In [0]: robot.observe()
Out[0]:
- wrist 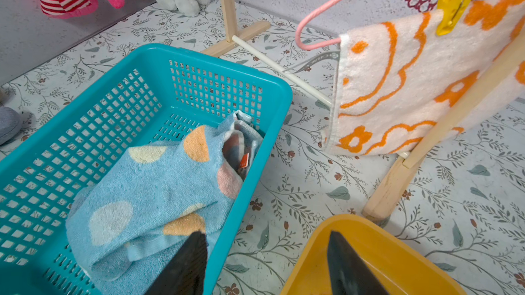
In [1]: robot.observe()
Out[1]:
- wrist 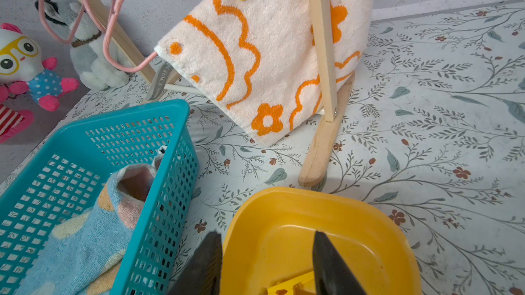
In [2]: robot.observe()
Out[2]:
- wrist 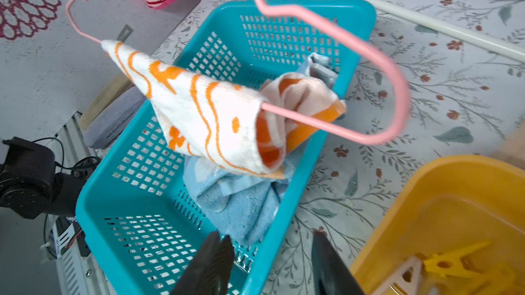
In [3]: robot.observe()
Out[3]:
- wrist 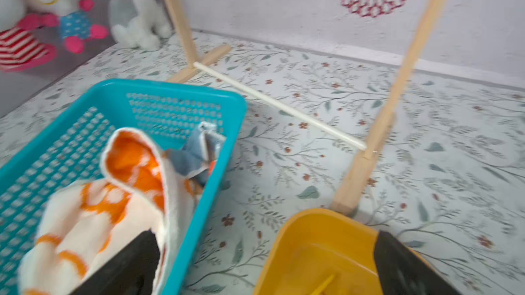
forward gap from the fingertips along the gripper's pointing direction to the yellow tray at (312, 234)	12 cm
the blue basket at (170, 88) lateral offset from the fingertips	15 cm to the left
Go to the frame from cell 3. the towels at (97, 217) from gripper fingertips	22 cm
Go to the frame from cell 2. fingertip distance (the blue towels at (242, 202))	18 cm
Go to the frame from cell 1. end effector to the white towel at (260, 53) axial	19 cm
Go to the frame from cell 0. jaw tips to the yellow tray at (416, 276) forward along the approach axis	8 cm
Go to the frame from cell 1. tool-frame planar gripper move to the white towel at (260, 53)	1 cm to the left, 4 cm up
